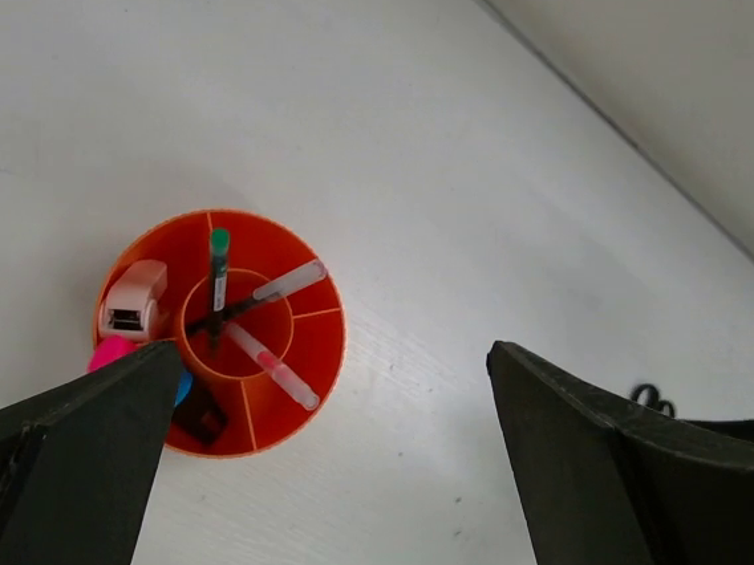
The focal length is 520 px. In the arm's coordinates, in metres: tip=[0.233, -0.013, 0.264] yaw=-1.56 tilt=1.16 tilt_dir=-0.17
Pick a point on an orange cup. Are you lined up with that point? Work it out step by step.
Orange cup: at (236, 379)
Where the gripper would land if lowered vertically: (232, 385)
Error right in the picture ≈ -0.001 m
Error up in the picture ≈ 0.002 m
Picture right, in the arm's axes = (cos(yaw), sin(yaw)) = (cos(-1.56), sin(-1.56)) = (0.011, -1.000)
Picture up, in the arm's axes = (-sin(yaw), cos(yaw)) = (1.000, 0.011)
Move = error right * picture right + error up * picture up = -0.001 * (0.011, -1.000) + 0.002 * (1.000, 0.011) = (0.002, 0.001) m
Target = tip + move = (0.233, -0.013) + (0.002, 0.001) = (0.235, -0.012) m
Length of the move = sqrt(0.002^2 + 0.001^2) = 0.002 m
Lined up (within 0.02 m)? 0.002 < 0.02, so yes
